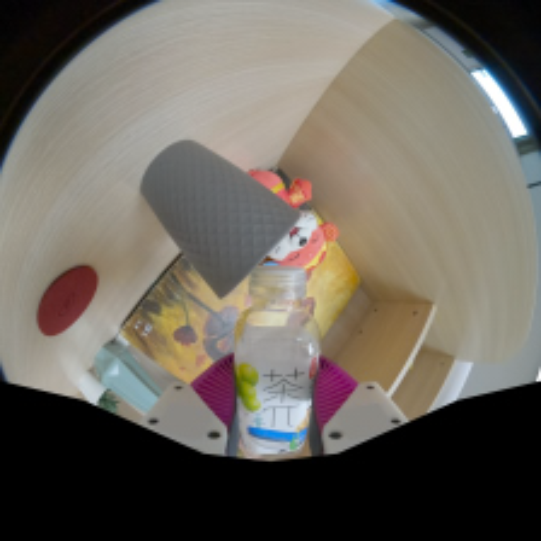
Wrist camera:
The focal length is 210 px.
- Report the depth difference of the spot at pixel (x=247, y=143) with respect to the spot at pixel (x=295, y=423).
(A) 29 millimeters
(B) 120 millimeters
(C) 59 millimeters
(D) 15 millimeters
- B
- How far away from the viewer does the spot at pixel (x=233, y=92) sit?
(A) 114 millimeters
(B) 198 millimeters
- A
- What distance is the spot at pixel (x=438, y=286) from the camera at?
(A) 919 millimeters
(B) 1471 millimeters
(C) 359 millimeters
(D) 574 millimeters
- C
